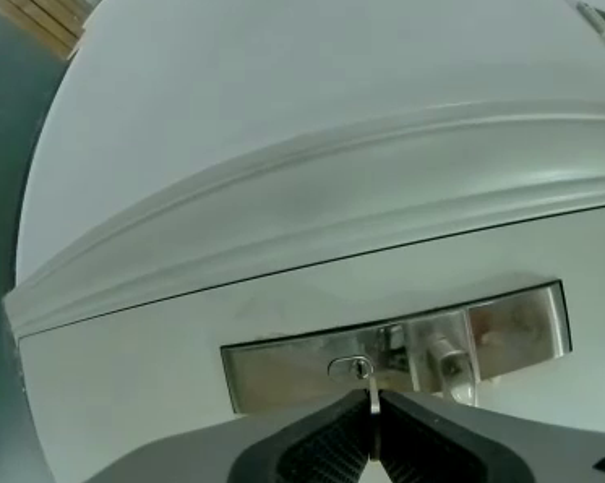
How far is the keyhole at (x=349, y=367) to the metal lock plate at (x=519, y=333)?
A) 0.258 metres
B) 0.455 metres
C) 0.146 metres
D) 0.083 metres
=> C) 0.146 metres
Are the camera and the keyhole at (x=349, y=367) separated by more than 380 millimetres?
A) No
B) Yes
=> A) No
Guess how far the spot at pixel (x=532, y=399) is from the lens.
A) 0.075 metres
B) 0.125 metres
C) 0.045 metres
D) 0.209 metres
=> B) 0.125 metres
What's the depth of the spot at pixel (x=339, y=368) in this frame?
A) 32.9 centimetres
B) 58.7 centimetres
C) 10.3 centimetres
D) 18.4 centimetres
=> D) 18.4 centimetres
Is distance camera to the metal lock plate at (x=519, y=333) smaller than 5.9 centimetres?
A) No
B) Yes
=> A) No
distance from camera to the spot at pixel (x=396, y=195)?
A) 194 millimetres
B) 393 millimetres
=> A) 194 millimetres
